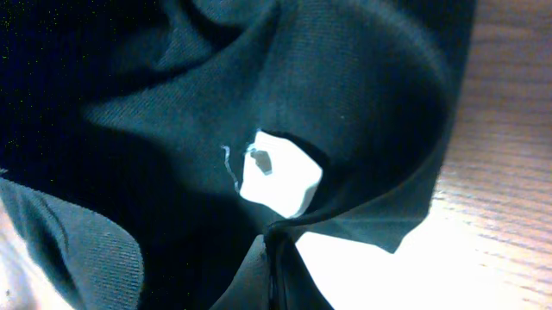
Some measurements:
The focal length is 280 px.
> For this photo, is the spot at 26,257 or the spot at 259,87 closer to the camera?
The spot at 259,87
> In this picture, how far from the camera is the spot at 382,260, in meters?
0.130 m
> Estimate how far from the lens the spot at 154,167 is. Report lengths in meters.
0.159 m
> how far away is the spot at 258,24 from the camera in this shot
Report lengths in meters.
0.132 m
